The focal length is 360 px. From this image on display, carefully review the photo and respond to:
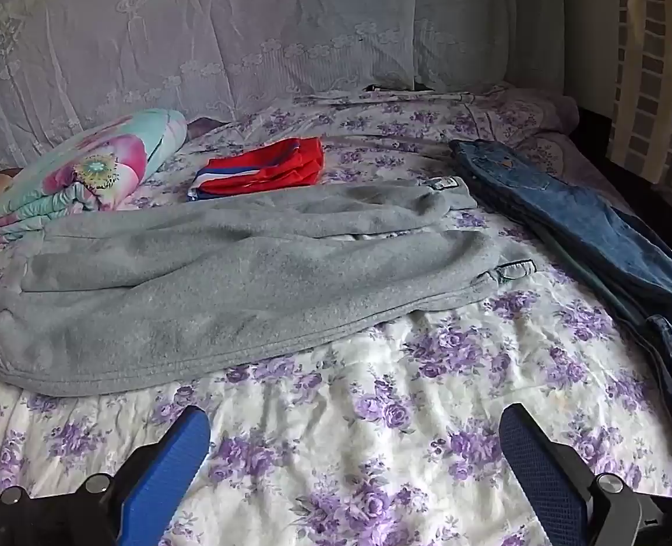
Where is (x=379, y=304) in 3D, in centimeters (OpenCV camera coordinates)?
(3.7, 2.6, 30.2)

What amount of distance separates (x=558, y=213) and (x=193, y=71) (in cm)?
87.3

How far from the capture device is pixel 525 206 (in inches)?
18.50

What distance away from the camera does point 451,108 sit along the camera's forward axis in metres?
0.742

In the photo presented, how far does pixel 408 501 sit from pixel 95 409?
0.263 metres

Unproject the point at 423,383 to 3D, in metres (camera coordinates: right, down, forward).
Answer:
(0.068, 0.086, 0.265)

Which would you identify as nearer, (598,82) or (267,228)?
(267,228)

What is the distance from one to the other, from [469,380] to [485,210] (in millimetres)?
341

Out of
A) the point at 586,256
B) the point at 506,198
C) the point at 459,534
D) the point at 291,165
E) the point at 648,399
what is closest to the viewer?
the point at 459,534

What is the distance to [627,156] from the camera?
51.1 centimetres

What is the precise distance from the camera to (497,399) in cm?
24.2

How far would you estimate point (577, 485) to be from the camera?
0.057m

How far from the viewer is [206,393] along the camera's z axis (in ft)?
0.846

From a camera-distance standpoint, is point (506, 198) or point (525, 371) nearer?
point (525, 371)

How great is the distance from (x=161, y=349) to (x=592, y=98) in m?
1.064

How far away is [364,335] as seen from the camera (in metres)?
0.303

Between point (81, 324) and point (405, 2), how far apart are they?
86.7cm

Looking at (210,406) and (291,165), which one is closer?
(210,406)

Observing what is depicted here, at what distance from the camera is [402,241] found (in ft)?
1.242

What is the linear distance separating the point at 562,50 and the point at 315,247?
3.036ft

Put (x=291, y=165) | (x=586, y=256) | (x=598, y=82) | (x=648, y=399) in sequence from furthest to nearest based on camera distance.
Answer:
(x=598, y=82) > (x=291, y=165) > (x=586, y=256) > (x=648, y=399)

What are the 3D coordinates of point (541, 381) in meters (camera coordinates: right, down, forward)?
(0.168, 0.086, 0.250)

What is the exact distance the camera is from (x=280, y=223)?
1.381ft
